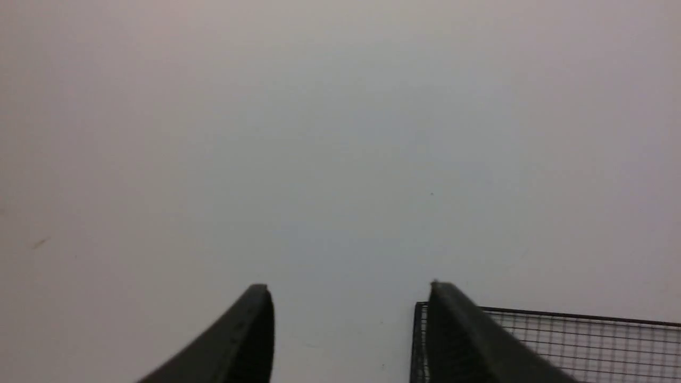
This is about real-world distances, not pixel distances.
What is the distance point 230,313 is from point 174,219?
1.503ft

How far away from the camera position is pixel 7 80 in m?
0.526

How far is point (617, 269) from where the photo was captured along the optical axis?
528 mm

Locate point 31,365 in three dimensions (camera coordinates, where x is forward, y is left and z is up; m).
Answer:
(0.544, 0.352, -0.190)

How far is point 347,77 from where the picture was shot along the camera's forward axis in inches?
20.14

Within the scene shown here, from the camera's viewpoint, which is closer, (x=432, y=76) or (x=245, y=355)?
(x=245, y=355)

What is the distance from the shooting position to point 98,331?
53.9 centimetres

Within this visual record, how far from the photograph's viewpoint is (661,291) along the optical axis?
53.0 cm

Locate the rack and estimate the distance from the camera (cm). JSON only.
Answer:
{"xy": [558, 340], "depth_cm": 53.8}

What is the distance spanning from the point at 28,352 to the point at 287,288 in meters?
0.302

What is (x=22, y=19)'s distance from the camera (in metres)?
0.522

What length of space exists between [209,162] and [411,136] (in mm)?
221

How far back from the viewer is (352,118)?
51.5 centimetres

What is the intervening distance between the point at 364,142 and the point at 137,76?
0.254 metres

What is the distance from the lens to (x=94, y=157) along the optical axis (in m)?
0.527

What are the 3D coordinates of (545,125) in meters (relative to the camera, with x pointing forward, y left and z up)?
(0.511, -0.214, 0.076)

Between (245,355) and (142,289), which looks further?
(142,289)

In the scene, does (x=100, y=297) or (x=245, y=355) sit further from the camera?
(x=100, y=297)
